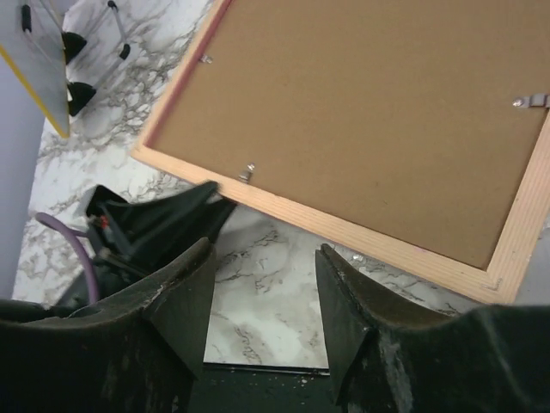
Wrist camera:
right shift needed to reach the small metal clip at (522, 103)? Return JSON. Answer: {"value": true}
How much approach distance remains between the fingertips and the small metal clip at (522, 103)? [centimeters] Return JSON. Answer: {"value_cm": 10.0}
